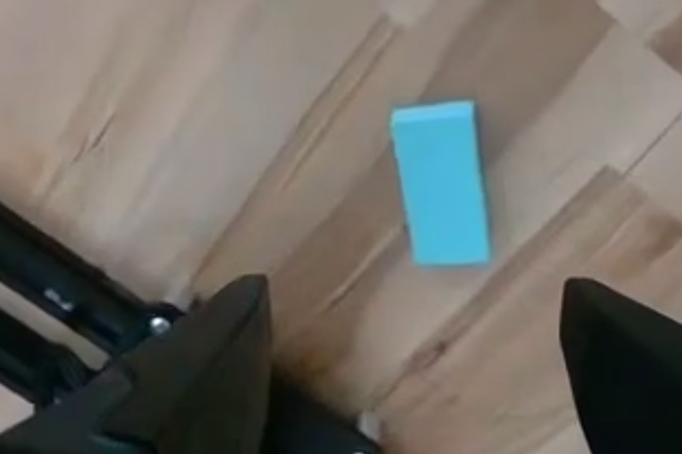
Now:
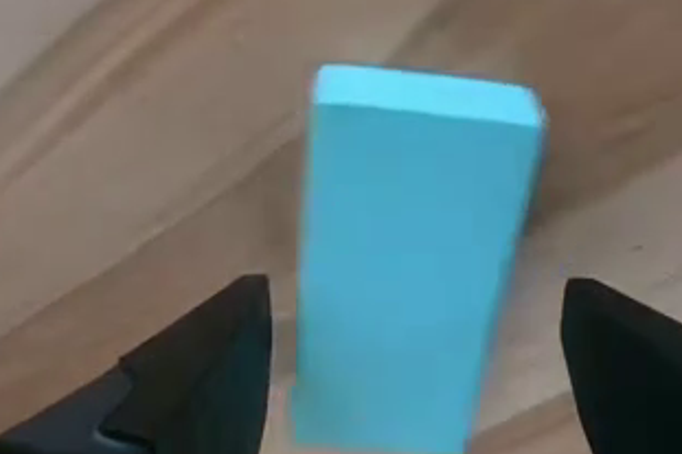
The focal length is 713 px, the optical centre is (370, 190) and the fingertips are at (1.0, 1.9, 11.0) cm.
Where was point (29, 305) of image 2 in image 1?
[305, 232]
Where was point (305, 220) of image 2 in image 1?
[400, 175]
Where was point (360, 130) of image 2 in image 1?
[410, 130]
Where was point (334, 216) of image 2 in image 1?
[410, 164]
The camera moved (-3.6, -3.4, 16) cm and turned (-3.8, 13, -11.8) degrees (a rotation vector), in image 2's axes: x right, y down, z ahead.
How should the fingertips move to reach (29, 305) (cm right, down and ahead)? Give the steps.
Same point in image 1: (305, 232)
Lens distortion: small
Corrected for the turn = (305, 232) rotated by (3.8, -13, 11.8) degrees = (134, 154)
Disparity in y = 154 - 305 = -151 px
Pixels from centre = 154 - 190 = -36 px
Depth = (focal length × move down - pixels from centre × move ahead) / disparity = (713 × (-3.4) - (-36) × 16) / (-151) = (-2424.2 - (-576)) / (-151) = -1848.2 / (-151) = 12.2 cm
Right of the camera = (x - centre x) × depth / focal length = (29 - 370) × 12.2 / 713 = -5.8 cm
Down from the camera = (y - centre y) × depth / focal length = (305 - 190) × 12.2 / 713 = 2.0 cm
From the fingertips = (right, down, depth) - fingertips = (-5.8, 2.0, 12.2) - (1.0, 1.9, 11.0) = (-6.8, 0.1, 1.2) cm
Between the fingers? no
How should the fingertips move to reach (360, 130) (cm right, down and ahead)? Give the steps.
Same point in image 1: (410, 130)
Lens distortion: small
Corrected for the turn = (410, 130) rotated by (3.8, -13, 11.8) degrees = (264, 74)
Disparity in x = 264 - 360 = -96 px
Pixels from centre = 264 - 370 = -106 px
Depth = (focal length × move right - pixels from centre × move ahead) / disparity = (713 × (-3.6) - (-106) × 16) / (-96) = (-2566.8 - (-1696)) / (-96) = -870.8 / (-96) = 9.1 cm
Right of the camera = (x - centre x) × depth / focal length = (360 - 370) × 9.1 / 713 = -0.1 cm
Down from the camera = (y - centre y) × depth / focal length = (130 - 190) × 9.1 / 713 = -0.8 cm
From the fingertips = (right, down, depth) - fingertips = (-0.1, -0.8, 9.1) - (1.0, 1.9, 11.0) = (-1.1, -2.7, -1.9) cm
Between the fingers? no
